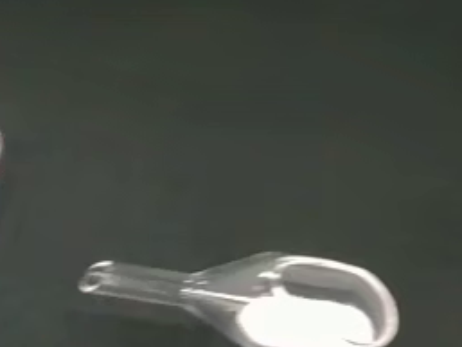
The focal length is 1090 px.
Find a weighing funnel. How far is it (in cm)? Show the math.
Pixel: (268, 308)
Endpoints: (82, 277), (399, 322)
Size in the image = √((399 − 82)² + (322 − 277)²) = 320 px
Real size ≈ 11.2 cm
Distance = focal length × real size ÷ size in the image = 1090 × 11.2 ÷ 320 = 38.1 cm
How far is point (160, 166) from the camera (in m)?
0.420
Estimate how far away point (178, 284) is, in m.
0.386
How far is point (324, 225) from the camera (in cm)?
41.7
